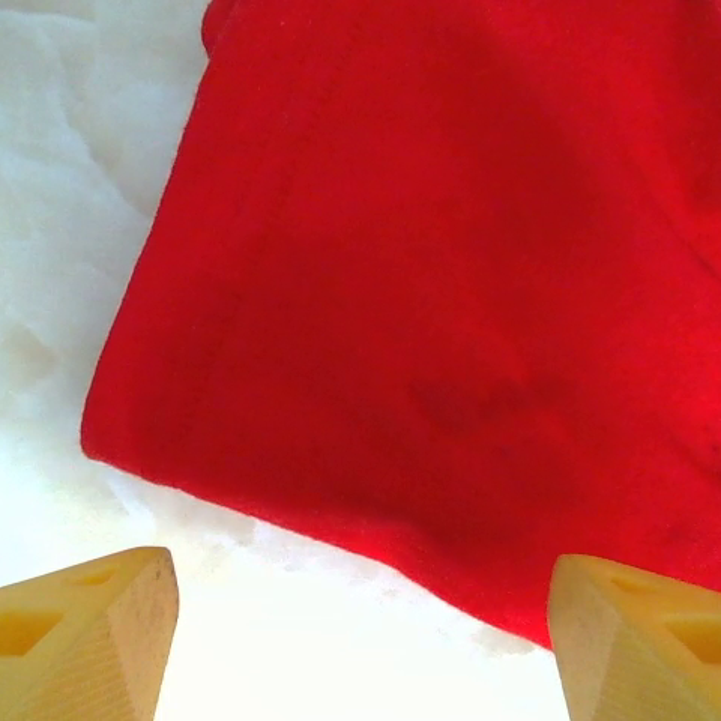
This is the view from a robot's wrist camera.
(1) What about the red cloth seen at <487, 301>, within 4cm of the jaw tips?
Solution: No.
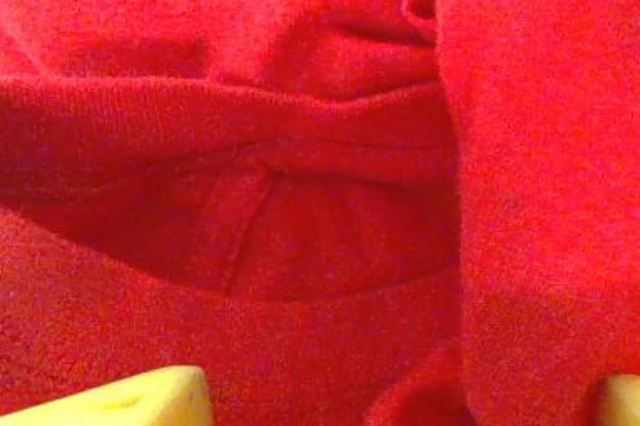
(2) What about the red cloth seen at <580, 45>, within 4cm of the jaw tips?
Solution: No.
